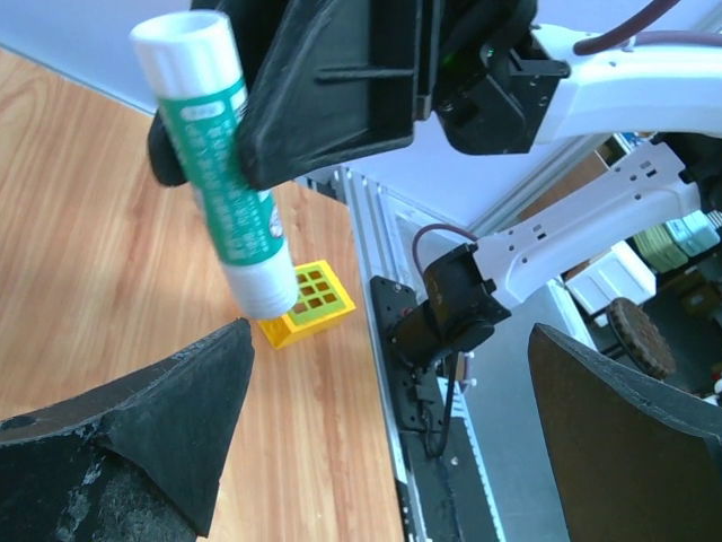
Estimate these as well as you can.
### how much deeper in the frame is the spot at [11, 296] than the spot at [169, 405]
Roughly 10.0 in.

### Tell me which of the spot at [195, 519] and the spot at [659, 90] sits nearer to the lens.
The spot at [195, 519].

### Tell me which of the spot at [508, 382] and the spot at [632, 505] sits nearer to the lens.
The spot at [632, 505].

### So how far away from us is the spot at [601, 120] in this picture?
Roughly 12.1 in.

### If I drew a straight line from the spot at [195, 519] to the spot at [508, 382], how long would it be?
Roughly 24.3 in.

### Any idea how far the spot at [601, 120] is from the spot at [169, 405]?
Roughly 12.3 in.

